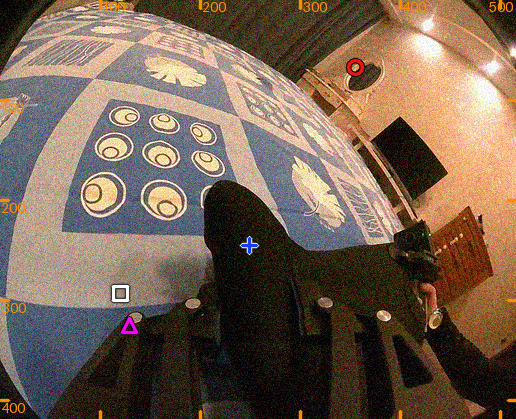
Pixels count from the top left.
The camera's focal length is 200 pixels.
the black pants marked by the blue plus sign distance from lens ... 8.4 centimeters
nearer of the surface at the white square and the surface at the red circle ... the surface at the white square
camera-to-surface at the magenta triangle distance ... 5.5 centimeters
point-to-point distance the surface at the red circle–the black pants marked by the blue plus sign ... 320.2 centimeters
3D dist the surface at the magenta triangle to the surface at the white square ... 3.1 centimeters
